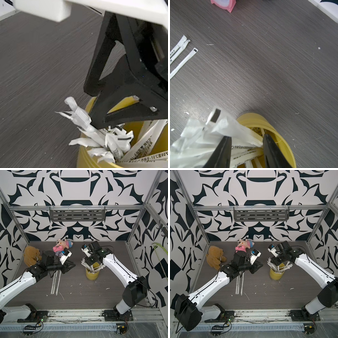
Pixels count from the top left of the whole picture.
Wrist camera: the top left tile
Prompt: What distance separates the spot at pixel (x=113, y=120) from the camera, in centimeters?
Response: 18.5 centimeters

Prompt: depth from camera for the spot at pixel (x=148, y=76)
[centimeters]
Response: 13.9 centimeters

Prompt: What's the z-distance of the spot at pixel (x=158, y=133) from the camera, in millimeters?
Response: 235 millimeters

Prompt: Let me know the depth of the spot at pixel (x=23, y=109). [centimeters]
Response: 44.1 centimeters

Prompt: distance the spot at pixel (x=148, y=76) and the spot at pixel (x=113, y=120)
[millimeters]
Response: 59 millimeters

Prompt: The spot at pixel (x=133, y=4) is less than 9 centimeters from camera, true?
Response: Nope

